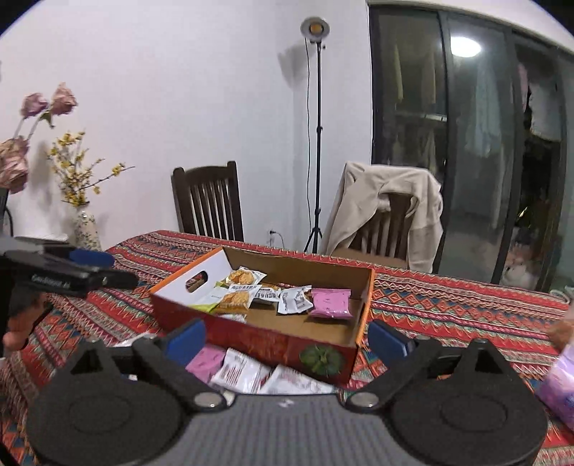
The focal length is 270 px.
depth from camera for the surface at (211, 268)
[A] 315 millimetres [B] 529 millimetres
B
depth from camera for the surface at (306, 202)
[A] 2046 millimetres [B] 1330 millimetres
A
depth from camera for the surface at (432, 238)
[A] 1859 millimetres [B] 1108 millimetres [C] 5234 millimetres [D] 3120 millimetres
B
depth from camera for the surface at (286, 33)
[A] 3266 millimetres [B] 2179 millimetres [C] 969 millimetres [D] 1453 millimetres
D
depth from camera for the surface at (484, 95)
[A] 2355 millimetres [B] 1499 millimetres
B
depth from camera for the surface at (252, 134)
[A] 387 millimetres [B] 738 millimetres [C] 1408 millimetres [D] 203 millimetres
C
